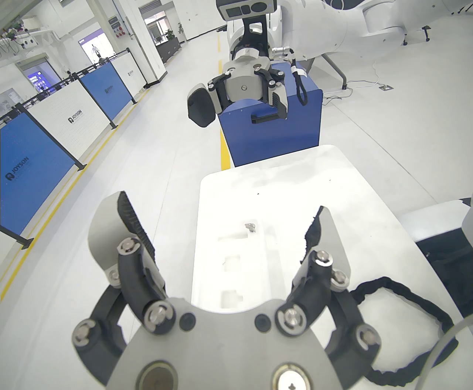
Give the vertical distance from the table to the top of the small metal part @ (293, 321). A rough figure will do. Approximately 43 cm.
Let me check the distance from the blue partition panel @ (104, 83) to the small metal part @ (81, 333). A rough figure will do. Approximately 516 cm.
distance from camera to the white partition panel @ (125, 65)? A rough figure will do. Approximately 442 cm.
